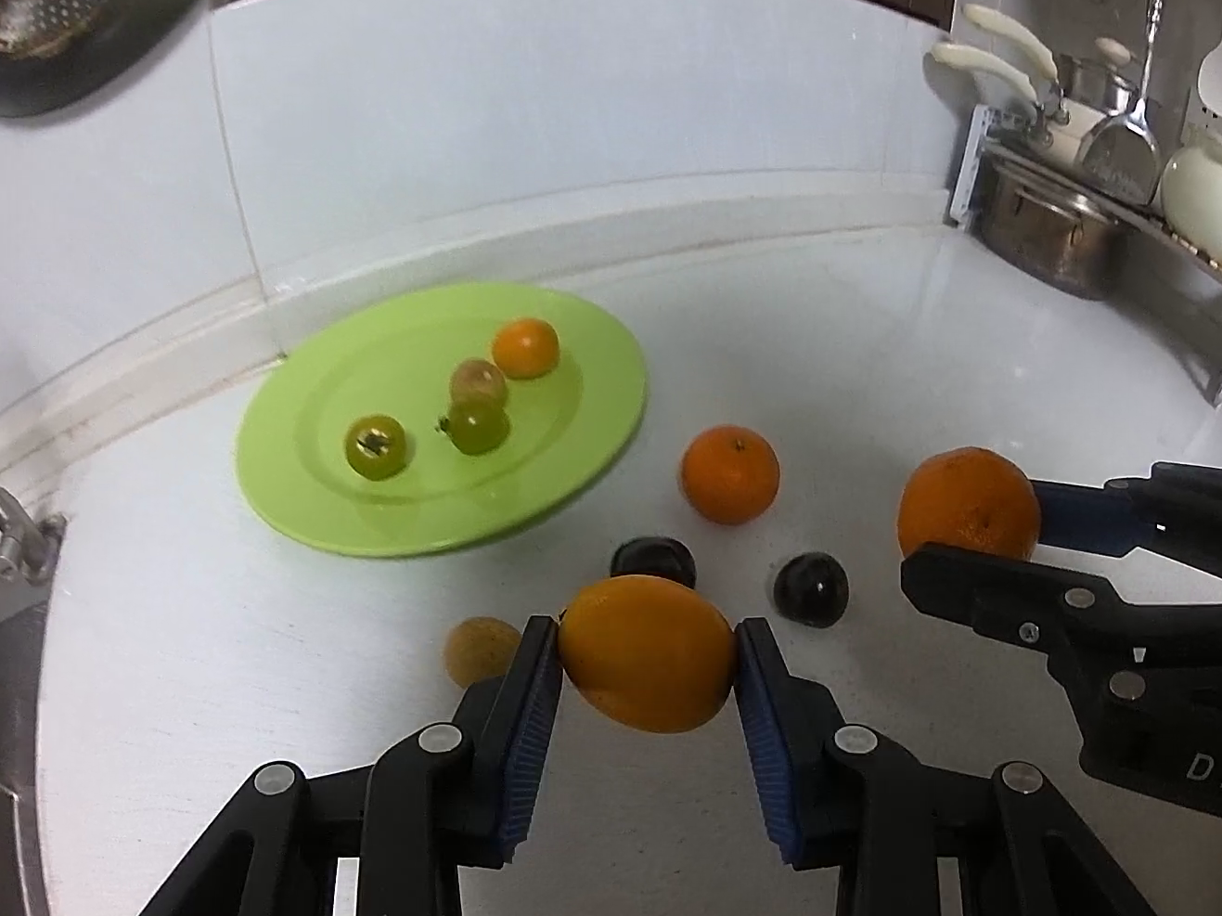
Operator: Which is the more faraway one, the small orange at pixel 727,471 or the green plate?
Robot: the green plate
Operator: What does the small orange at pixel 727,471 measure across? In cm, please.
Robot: 4.0 cm
